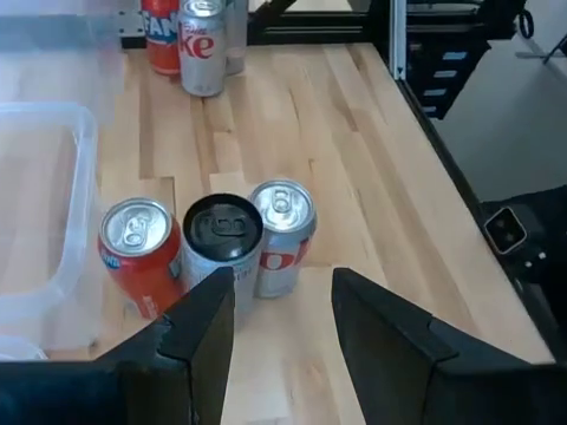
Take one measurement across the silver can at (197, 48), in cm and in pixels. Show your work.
Physical size: about 6.2 cm
Edges: (180, 48), (226, 48)
Size in the image = 226 - 180 = 46 px
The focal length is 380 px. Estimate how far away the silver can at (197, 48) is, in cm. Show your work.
Depth = focal length * physical size / size in the image = 380 * 6.2 / 46 = 51.2 cm
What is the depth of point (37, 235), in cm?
41.8
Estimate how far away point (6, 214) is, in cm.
43.2
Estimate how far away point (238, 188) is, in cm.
47.6
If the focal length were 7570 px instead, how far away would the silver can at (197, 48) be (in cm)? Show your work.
Depth = focal length * physical size / size in the image = 7570 * 6.2 / 46 = 1020.3 cm
